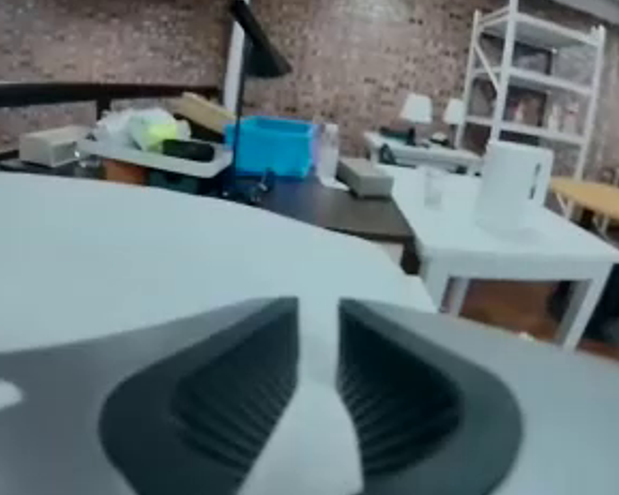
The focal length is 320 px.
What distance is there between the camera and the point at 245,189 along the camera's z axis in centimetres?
84.4

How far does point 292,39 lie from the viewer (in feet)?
7.94

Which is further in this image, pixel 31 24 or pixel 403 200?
pixel 31 24

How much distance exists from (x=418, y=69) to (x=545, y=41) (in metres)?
1.21

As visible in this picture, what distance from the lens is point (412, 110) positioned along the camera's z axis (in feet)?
6.45

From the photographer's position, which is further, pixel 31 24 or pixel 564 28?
pixel 31 24

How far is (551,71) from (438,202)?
285.0 centimetres

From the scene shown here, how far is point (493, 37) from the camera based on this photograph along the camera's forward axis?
2263 millimetres

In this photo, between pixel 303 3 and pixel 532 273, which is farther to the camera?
pixel 303 3

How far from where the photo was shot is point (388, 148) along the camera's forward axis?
1.88m

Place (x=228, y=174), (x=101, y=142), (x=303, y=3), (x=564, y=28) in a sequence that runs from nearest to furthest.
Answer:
1. (x=101, y=142)
2. (x=228, y=174)
3. (x=564, y=28)
4. (x=303, y=3)

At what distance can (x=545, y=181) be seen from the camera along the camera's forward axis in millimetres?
766

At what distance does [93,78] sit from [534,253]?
12.495ft

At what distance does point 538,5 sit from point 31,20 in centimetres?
554.6

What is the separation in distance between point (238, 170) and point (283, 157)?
15.5 cm

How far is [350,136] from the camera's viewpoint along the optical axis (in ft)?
9.10

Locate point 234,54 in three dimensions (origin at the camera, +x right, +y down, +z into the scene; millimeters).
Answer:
(-669, -1615, 2390)

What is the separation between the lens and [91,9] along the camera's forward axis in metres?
2.34

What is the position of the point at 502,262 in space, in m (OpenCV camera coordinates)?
(0.447, 0.055, 0.711)

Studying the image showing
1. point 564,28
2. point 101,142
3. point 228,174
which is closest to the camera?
point 101,142

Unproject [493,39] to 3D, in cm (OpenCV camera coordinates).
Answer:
(172.2, -178.6, 227.1)

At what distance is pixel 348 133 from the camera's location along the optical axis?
2.77m

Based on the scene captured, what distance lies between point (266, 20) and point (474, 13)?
194.4cm
